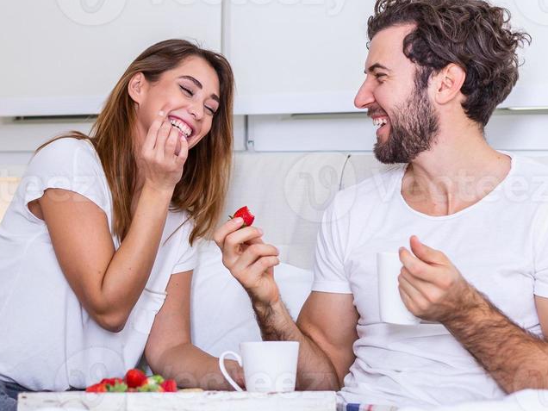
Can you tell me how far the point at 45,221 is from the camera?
2138 mm

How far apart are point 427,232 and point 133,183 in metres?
0.62

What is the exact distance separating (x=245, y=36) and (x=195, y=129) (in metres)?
0.44

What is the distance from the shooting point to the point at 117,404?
1583 mm

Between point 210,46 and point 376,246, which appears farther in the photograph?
point 210,46

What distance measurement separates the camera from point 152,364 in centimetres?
222

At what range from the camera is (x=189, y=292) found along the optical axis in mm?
2321

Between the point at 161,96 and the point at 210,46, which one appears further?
the point at 210,46

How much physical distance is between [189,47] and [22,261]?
0.57 meters

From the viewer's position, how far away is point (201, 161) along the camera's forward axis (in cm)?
236

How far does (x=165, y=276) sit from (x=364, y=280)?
42 cm

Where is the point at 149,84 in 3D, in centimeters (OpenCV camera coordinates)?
(-26, -25, 228)

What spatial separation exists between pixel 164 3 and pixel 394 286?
1.26 m

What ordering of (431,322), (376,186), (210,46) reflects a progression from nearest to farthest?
(431,322) → (376,186) → (210,46)

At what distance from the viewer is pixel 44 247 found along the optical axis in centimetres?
213

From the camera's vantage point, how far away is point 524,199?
6.61ft

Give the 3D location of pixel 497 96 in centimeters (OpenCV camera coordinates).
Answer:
(42, -21, 216)

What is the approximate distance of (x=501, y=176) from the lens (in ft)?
6.79

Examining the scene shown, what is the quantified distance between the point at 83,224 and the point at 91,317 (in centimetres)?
21

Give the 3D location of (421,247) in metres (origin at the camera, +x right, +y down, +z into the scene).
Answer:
(0.22, 0.06, 1.70)

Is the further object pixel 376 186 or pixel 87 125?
pixel 87 125

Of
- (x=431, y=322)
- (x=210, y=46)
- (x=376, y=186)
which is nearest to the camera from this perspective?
(x=431, y=322)

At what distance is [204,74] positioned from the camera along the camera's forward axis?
2276 millimetres
